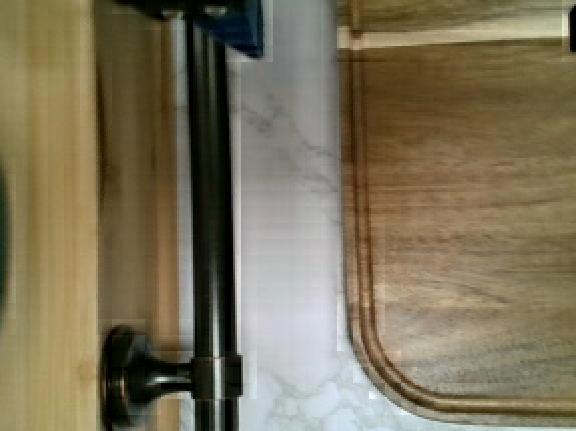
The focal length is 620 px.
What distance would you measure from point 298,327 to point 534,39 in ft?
0.736

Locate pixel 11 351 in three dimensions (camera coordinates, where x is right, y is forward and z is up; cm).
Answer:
(-11.5, 25.9, -5.7)

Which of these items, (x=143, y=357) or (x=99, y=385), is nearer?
(x=99, y=385)

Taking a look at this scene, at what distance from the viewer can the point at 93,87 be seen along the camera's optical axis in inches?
10.93

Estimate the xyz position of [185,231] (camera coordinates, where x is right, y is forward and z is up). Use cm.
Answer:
(-6.4, 38.8, -1.0)

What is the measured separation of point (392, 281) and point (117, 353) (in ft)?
0.529

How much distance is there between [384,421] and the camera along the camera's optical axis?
0.366m

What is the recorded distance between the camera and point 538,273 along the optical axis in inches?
13.90

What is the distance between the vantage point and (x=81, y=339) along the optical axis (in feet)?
0.846

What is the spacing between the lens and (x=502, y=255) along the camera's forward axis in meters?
0.357

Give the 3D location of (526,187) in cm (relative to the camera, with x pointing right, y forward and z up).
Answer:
(13.9, 36.0, 1.6)

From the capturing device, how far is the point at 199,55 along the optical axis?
1.018ft

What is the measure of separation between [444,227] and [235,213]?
5.06 inches

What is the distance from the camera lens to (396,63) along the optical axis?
37.9 cm

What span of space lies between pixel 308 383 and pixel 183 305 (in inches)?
3.52

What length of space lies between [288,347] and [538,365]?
5.64 inches

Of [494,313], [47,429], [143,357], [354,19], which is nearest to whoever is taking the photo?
[47,429]

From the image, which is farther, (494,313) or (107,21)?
(494,313)

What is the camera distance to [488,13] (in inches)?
14.80

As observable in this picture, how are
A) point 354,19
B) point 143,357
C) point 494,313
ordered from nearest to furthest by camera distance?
point 143,357, point 494,313, point 354,19

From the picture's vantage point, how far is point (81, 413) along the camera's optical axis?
0.254 meters

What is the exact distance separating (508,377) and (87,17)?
0.944ft

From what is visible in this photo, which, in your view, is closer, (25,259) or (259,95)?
(25,259)
